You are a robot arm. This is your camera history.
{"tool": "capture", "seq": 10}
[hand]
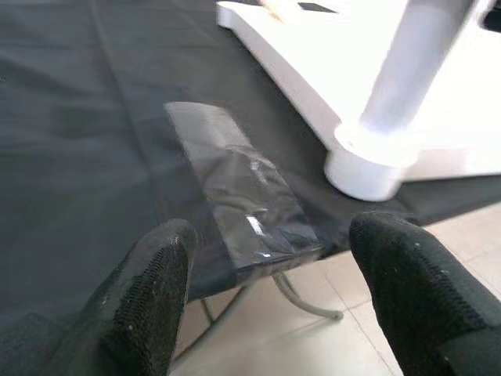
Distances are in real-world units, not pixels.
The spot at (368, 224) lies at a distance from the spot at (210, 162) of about 133 millimetres.
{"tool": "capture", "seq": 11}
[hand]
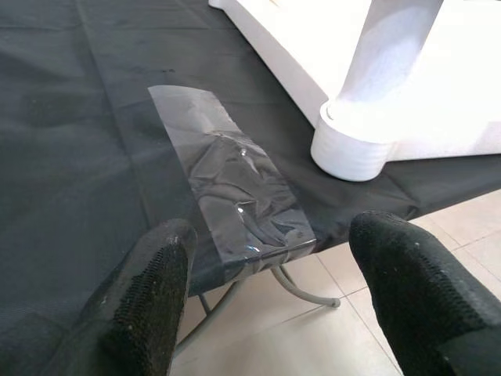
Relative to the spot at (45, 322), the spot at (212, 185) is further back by 63 millimetres.
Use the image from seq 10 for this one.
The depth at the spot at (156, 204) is 177 millimetres.
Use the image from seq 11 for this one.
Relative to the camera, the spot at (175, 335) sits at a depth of 83 millimetres.
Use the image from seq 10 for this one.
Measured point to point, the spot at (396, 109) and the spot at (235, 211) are 113 millimetres apart.
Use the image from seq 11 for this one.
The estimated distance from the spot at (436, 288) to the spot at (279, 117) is 205 millimetres.
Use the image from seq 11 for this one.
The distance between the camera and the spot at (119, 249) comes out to 149 millimetres.
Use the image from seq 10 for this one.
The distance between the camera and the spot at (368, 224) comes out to 94 millimetres.
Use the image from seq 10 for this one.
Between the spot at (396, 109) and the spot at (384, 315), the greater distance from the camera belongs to the spot at (396, 109).
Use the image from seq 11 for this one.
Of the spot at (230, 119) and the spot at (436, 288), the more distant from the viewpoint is the spot at (230, 119).
